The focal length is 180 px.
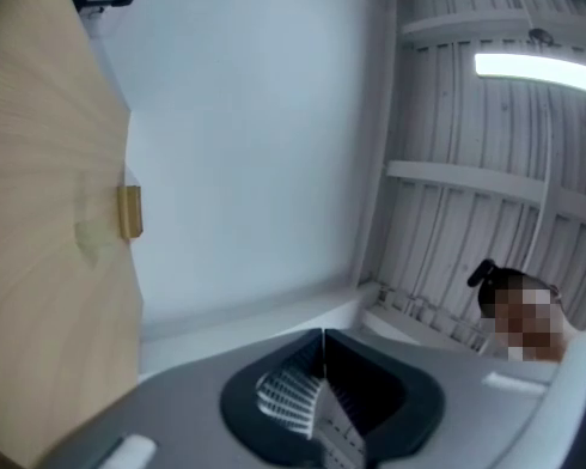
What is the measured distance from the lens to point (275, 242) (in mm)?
1218

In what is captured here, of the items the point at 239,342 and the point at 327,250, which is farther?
the point at 327,250

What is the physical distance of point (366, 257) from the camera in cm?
166.6

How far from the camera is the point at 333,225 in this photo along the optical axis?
1.453 metres

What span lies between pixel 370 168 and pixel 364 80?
0.767m

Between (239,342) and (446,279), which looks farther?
(446,279)

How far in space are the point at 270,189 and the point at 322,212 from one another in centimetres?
45.5

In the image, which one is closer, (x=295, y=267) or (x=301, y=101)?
(x=301, y=101)

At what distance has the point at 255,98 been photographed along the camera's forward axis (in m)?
0.876

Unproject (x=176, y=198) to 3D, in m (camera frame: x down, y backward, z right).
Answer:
(-0.185, -0.843, -0.591)

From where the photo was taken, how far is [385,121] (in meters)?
1.287

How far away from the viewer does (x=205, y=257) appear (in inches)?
39.41

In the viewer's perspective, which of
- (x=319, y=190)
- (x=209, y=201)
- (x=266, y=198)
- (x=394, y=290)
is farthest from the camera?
(x=394, y=290)

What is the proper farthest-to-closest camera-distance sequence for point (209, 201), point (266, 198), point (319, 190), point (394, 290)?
point (394, 290) > point (319, 190) > point (266, 198) > point (209, 201)

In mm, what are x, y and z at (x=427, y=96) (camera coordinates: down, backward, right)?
(-1357, -1202, 1235)

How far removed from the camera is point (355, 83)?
1147 millimetres

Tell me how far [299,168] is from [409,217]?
1.181m

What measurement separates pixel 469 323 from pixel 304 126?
2119 mm

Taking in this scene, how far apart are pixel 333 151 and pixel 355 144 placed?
0.263 m

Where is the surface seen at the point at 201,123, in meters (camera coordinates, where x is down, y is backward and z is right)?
(-0.550, -0.794, -0.467)

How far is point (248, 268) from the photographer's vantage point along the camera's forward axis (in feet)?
3.820

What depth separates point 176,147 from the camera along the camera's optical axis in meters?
0.772

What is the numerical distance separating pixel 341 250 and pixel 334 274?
0.796 ft
